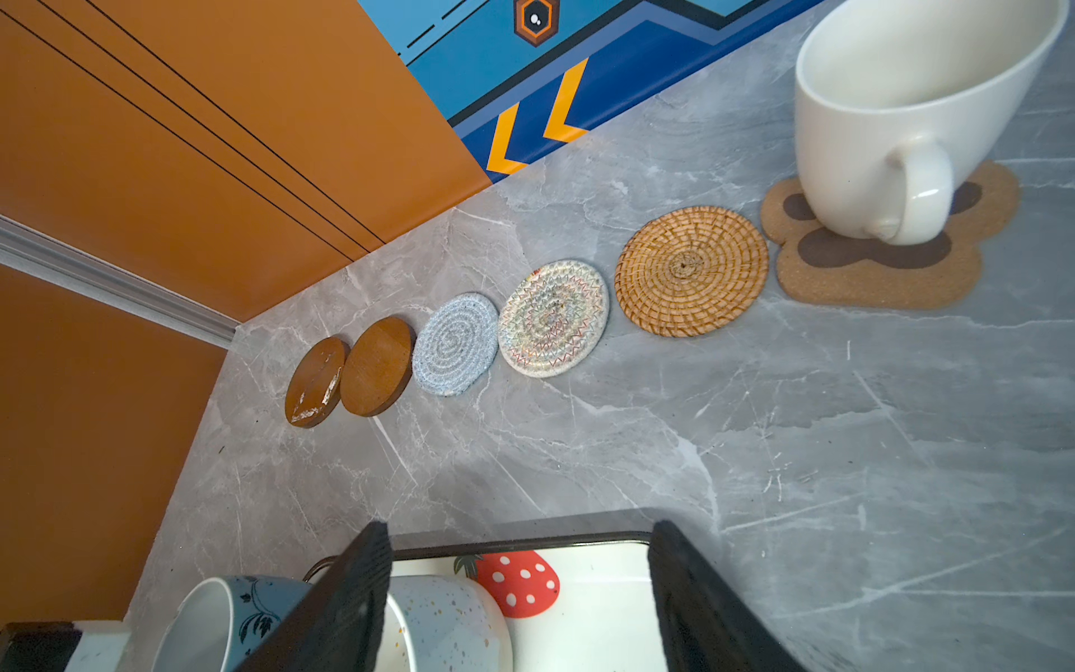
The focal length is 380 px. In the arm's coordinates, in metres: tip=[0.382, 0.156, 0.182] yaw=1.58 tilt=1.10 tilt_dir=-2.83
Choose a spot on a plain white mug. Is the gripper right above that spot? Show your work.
Plain white mug: pixel (907, 116)
Where the gripper would land: (671, 557)
Offset right in the image ~ 0.144 m
Offset up in the image ~ 0.139 m
Image right, in the arm's axes = (cos(yaw), sin(yaw)) = (cos(1.58), sin(1.58)) = (-0.009, 1.000)
Image up, in the arm's axes = (-sin(yaw), cos(yaw)) = (-1.000, -0.009)
Move = offset right * image right + offset up * image up = 0.144 * (-0.009, 1.000) + 0.139 * (-1.000, -0.009) = (-0.140, 0.143) m
New position = tip + move = (0.382, 0.156) + (-0.140, 0.143) = (0.242, 0.299) m
Distance to move = sqrt((-0.140)**2 + 0.143**2) = 0.200 m
Lined up (within 0.02 m)? 0.200 >= 0.02, so no
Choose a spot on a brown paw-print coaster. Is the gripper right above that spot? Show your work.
Brown paw-print coaster: pixel (872, 284)
Where the gripper would land: (671, 557)
Offset right in the image ~ 0.141 m
Offset up in the image ~ 0.126 m
Image right, in the arm's axes = (cos(yaw), sin(yaw)) = (cos(1.58), sin(1.58)) = (-0.009, 1.000)
Image up, in the arm's axes = (-sin(yaw), cos(yaw)) = (-1.000, -0.009)
Move = offset right * image right + offset up * image up = 0.141 * (-0.009, 1.000) + 0.126 * (-1.000, -0.009) = (-0.127, 0.140) m
New position = tip + move = (0.382, 0.156) + (-0.127, 0.140) = (0.255, 0.296) m
Distance to move = sqrt((-0.127)**2 + 0.140**2) = 0.189 m
Lined up (within 0.02 m)? 0.189 >= 0.02, so no
